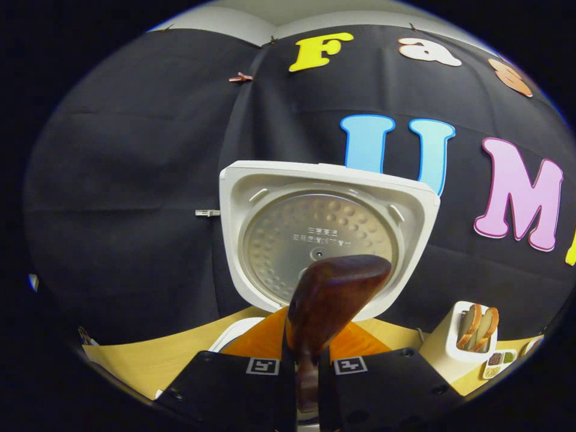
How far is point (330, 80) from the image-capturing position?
0.484 metres

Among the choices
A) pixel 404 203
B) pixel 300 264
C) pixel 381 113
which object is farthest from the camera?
pixel 381 113

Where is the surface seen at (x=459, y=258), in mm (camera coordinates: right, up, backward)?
(446, -124, -341)

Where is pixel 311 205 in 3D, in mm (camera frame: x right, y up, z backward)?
(23, 12, -189)

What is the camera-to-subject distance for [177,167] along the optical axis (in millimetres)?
628

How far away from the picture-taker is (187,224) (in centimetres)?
66.2

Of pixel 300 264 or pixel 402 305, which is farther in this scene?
pixel 402 305

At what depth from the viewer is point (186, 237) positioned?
670 mm

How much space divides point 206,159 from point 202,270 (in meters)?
0.497

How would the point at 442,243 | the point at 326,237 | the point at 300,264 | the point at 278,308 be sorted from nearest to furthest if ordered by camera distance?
the point at 326,237 → the point at 300,264 → the point at 278,308 → the point at 442,243

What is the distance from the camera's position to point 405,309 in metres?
0.431

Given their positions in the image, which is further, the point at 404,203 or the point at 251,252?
the point at 251,252

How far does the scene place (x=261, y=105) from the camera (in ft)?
2.077

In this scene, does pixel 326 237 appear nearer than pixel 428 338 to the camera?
Yes

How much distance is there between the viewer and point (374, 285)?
61 mm

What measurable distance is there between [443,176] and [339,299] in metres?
0.505

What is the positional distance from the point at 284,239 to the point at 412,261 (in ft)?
0.487

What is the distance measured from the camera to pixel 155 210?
0.610 meters

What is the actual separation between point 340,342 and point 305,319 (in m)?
0.040

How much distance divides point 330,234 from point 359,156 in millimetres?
383

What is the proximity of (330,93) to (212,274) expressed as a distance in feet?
2.917

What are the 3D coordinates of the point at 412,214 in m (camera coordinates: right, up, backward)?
(0.125, 0.003, -0.164)

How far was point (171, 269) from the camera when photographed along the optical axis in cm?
65.1
